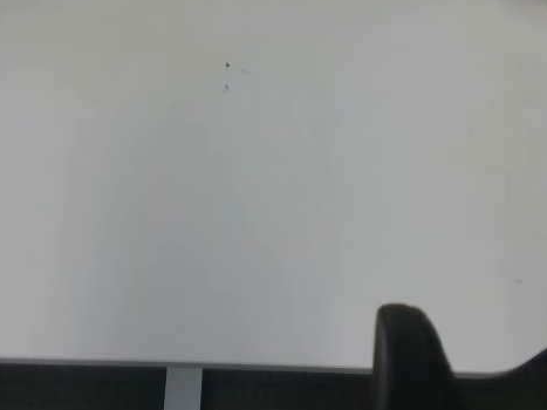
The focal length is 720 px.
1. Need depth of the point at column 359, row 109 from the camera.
56.4 cm
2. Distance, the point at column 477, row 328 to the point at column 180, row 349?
20.0 cm
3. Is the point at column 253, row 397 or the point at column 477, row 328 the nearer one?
the point at column 477, row 328
